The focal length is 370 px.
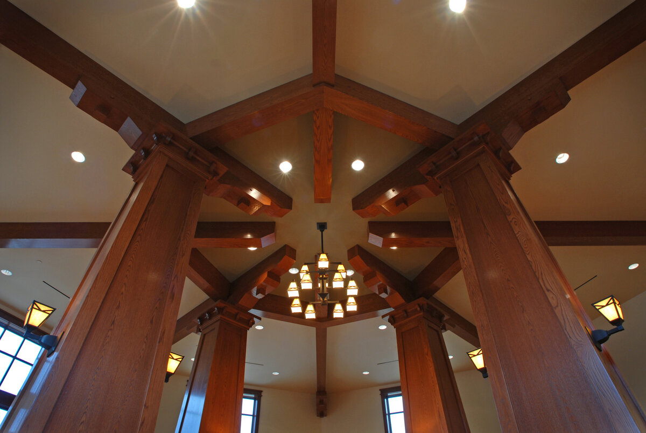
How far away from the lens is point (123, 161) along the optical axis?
4.73 metres

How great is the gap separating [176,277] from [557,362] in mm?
2927

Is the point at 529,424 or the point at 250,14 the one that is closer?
the point at 529,424

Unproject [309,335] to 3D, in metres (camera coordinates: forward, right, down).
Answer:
(8.41, -0.30, 2.66)

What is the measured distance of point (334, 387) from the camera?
10430mm

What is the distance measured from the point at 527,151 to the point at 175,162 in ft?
13.7

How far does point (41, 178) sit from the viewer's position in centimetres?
479

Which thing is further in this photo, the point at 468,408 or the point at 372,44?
the point at 468,408

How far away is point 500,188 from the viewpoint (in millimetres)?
3424

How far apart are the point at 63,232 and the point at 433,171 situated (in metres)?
5.07

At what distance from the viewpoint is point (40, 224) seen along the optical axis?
5.31 metres

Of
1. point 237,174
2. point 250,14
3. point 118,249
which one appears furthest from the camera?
point 237,174

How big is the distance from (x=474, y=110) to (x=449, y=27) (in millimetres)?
1006

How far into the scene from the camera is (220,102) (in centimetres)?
416

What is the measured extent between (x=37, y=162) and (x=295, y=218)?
3.38 meters

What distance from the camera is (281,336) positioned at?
841 cm

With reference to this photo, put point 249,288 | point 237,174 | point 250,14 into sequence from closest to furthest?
point 250,14 < point 237,174 < point 249,288

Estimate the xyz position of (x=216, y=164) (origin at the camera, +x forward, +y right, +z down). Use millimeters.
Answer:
(4082, -1158, -569)

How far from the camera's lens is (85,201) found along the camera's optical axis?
514 cm

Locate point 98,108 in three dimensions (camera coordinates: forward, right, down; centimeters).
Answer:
(361, -216, -104)

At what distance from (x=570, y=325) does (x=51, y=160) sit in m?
5.58

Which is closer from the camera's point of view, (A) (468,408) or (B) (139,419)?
(B) (139,419)

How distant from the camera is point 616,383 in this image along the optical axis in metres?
2.26
